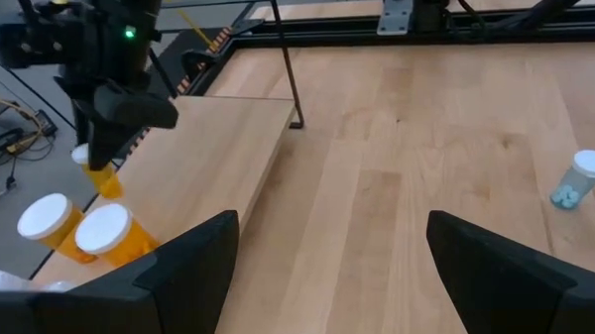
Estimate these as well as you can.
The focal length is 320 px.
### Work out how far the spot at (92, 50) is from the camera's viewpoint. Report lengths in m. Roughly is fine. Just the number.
0.26

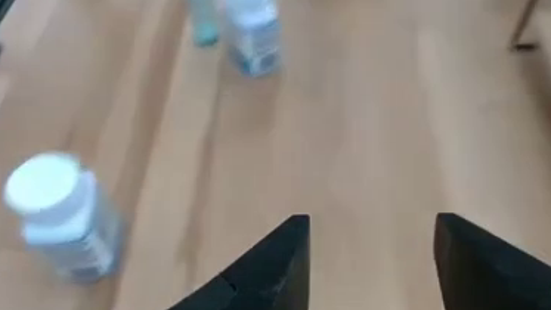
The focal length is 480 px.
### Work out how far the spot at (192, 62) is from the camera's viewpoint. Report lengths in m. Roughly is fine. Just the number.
0.46

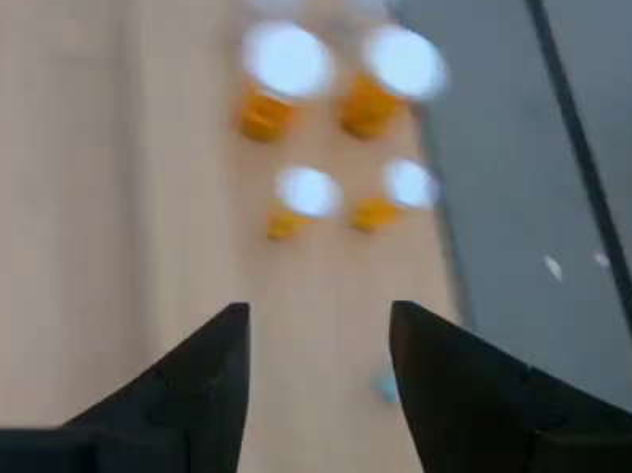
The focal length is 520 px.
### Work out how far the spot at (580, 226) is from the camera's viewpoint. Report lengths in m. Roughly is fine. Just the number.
1.59

